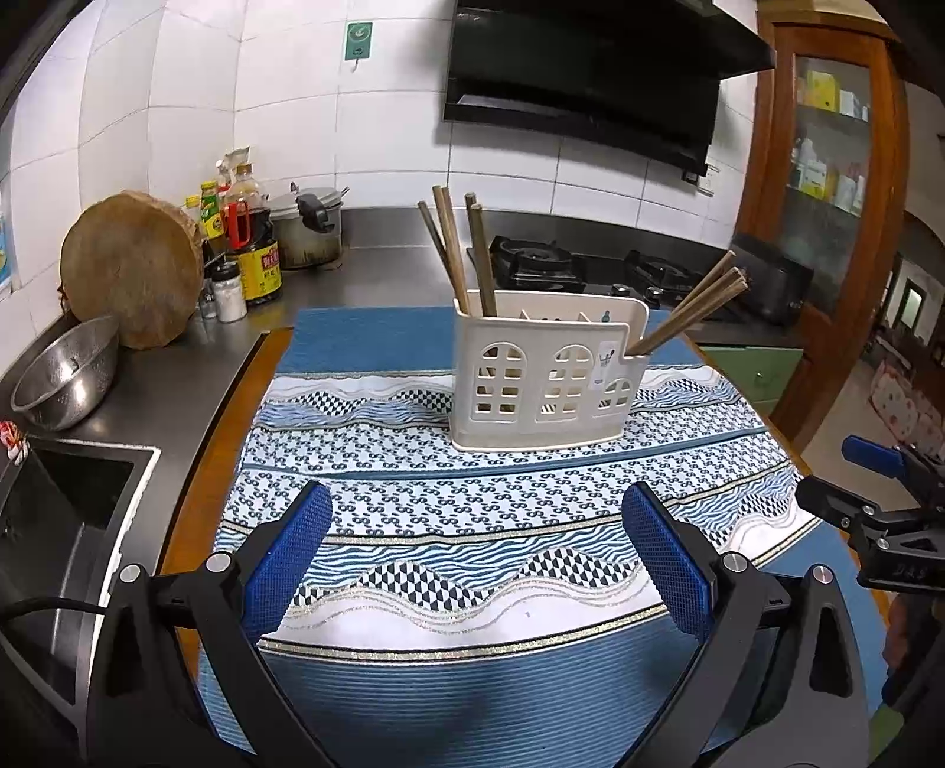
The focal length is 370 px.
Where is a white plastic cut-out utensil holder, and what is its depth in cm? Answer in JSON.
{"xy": [546, 374], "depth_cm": 31.0}
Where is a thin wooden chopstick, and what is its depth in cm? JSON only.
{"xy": [444, 204], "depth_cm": 27.5}
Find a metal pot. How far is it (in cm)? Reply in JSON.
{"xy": [306, 217], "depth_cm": 66.9}
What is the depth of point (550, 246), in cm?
91.0
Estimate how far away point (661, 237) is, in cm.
110.6
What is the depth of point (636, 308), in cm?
34.7
